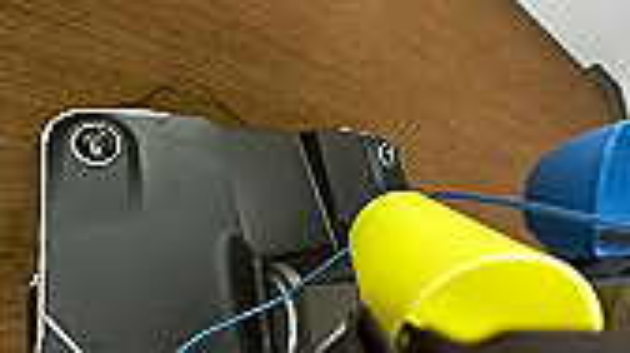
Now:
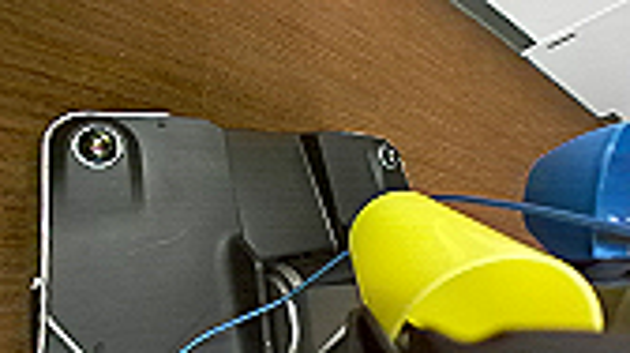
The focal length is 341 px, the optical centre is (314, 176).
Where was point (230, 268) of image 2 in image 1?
[229, 267]
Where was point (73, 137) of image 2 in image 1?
[72, 132]
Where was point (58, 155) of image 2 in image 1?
[56, 151]
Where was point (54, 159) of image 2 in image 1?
[53, 155]
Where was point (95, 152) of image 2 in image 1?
[94, 148]
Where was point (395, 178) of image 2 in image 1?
[395, 178]
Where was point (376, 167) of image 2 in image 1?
[376, 167]
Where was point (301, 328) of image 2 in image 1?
[300, 325]
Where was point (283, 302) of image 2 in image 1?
[282, 299]
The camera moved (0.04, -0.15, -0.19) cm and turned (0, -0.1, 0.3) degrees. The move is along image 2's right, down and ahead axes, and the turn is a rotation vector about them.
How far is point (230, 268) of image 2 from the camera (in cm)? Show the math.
Match in image 1: (229, 267)
Lens distortion: small
With the camera's turn undone = (229, 267) rotated by (0, 0.1, -0.3) degrees = (230, 267)
Disparity in y = 267 - 268 = -1 px, too small to triangulate
Depth by eye ~ 45.5 cm
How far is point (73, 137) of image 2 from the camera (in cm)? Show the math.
Match in image 1: (72, 132)
Lens distortion: small
With the camera's turn undone = (72, 132) rotated by (0, 0.1, -0.3) degrees = (73, 133)
Disparity in y = 133 - 137 = -4 px, too small to triangulate
Depth by eye ~ 41.8 cm
